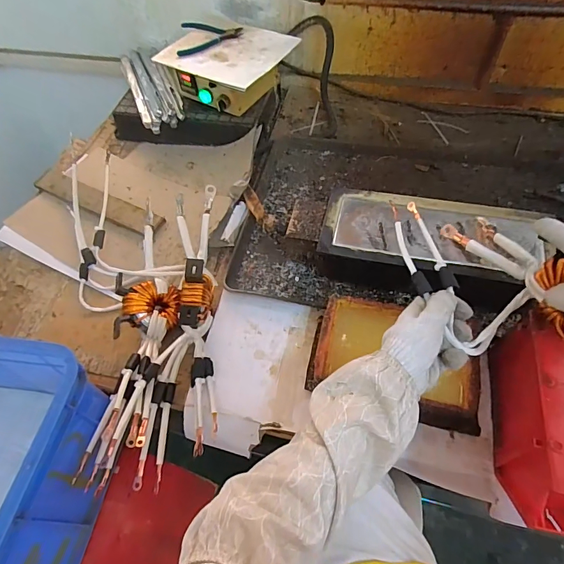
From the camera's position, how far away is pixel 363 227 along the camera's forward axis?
60.5 cm

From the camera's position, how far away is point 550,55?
0.798 metres

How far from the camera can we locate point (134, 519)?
55.4cm

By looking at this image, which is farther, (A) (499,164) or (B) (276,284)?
(A) (499,164)

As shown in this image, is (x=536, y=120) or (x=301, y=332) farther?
(x=536, y=120)

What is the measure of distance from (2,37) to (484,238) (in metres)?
1.404

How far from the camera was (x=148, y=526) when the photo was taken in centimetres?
55.5

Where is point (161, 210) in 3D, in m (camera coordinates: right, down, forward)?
(-0.243, -0.145, 0.788)

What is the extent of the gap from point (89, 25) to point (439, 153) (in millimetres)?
954

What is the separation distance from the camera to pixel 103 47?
1.054m

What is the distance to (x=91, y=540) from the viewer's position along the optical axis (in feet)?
1.756

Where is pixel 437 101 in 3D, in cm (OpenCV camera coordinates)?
(36.7, -42.6, 91.9)

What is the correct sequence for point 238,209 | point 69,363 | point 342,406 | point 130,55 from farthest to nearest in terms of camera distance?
point 130,55, point 238,209, point 69,363, point 342,406

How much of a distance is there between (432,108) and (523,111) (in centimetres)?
19.2

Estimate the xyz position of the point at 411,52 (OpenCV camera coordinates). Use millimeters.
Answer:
(285, -506, 861)

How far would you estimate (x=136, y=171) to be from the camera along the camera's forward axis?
870 millimetres

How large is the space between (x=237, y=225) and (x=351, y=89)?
0.482 meters

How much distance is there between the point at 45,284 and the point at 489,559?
1300 millimetres

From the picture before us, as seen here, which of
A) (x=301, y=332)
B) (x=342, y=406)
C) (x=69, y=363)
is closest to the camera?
(x=342, y=406)

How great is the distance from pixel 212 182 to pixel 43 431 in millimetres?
551

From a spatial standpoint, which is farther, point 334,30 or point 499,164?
point 334,30

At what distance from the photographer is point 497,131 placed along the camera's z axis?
33.15 inches

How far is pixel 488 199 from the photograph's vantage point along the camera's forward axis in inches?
27.92
